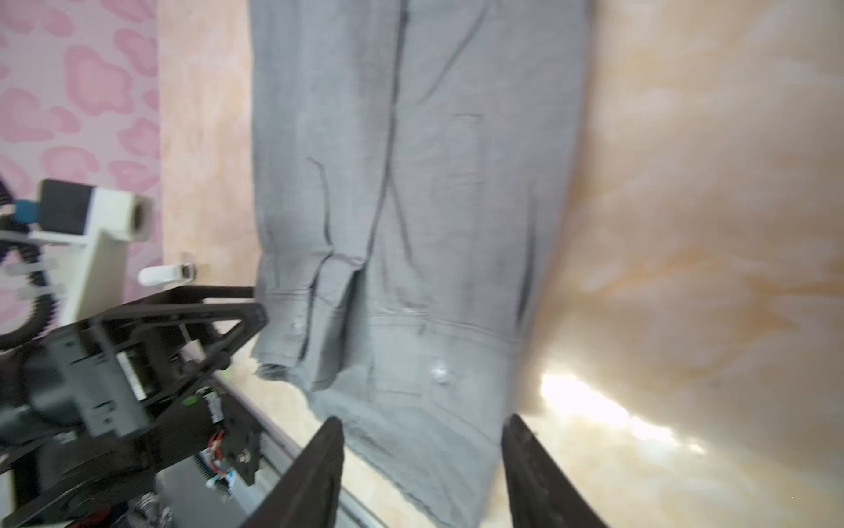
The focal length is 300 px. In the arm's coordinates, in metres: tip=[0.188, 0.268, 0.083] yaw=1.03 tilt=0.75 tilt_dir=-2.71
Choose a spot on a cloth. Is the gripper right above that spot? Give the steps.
Cloth: at (417, 101)
Where the gripper would land: (489, 372)
Offset right in the image: about -0.052 m
Offset up in the image: about 0.133 m
Image right, in the arm's axes = (cos(yaw), sin(yaw)) = (cos(1.03), sin(1.03)) = (0.515, 0.857)
Image up, in the arm's axes = (-sin(yaw), cos(yaw)) = (-0.857, 0.515)
Move = offset right * image right + offset up * image up = -0.052 * (0.515, 0.857) + 0.133 * (-0.857, 0.515) = (-0.141, 0.024) m
Target = tip + move = (0.188, 0.268) + (-0.141, 0.024) = (0.047, 0.292) m
Distance to move = sqrt((-0.141)^2 + 0.024^2) = 0.143 m
Lined up (within 0.02 m)? 0.143 >= 0.02, so no
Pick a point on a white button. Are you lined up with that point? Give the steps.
White button: at (438, 369)
Where the gripper would land: (489, 372)
Offset right in the image: about -0.030 m
Offset up in the image: about -0.006 m
Image right, in the arm's axes = (cos(yaw), sin(yaw)) = (cos(1.03), sin(1.03)) = (0.515, 0.857)
Image up, in the arm's axes = (-sin(yaw), cos(yaw)) = (-0.857, 0.515)
Move = offset right * image right + offset up * image up = -0.030 * (0.515, 0.857) + (-0.006) * (-0.857, 0.515) = (-0.010, -0.029) m
Target = tip + move = (0.188, 0.268) + (-0.010, -0.029) = (0.178, 0.239) m
Distance to move = sqrt((-0.010)^2 + (-0.029)^2) = 0.031 m
Lined up (within 0.02 m)? 0.031 >= 0.02, so no
